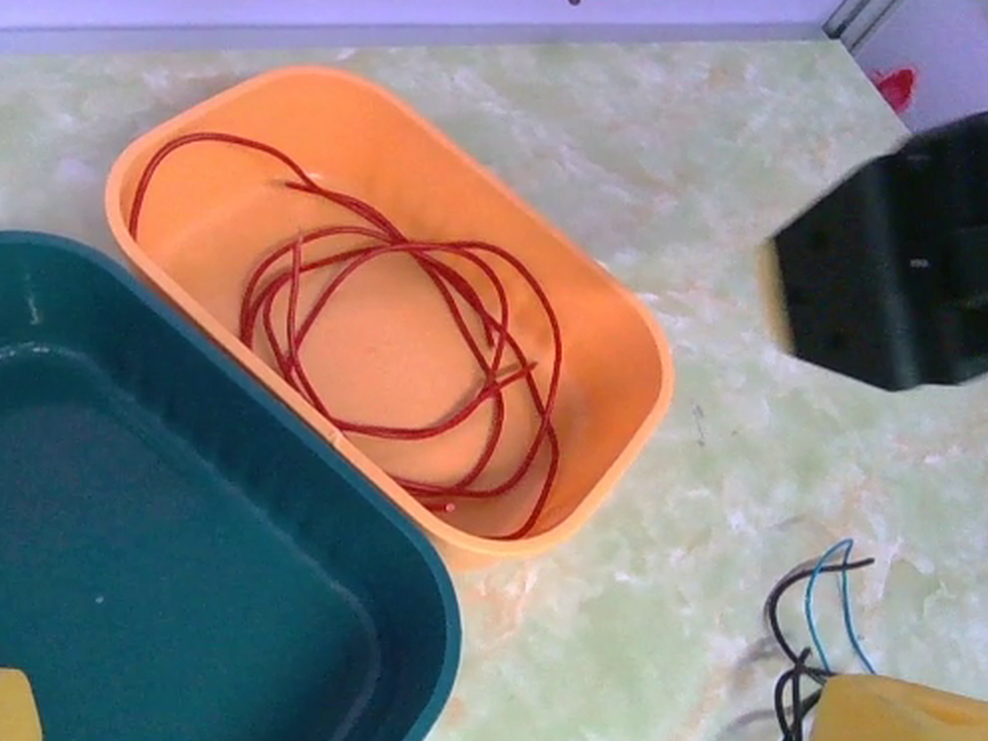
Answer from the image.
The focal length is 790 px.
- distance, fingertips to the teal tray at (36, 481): 27 cm
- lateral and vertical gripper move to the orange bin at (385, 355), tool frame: 2 cm to the left, 9 cm down
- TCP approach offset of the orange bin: 29 cm
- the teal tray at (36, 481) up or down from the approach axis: down
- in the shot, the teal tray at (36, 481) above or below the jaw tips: above
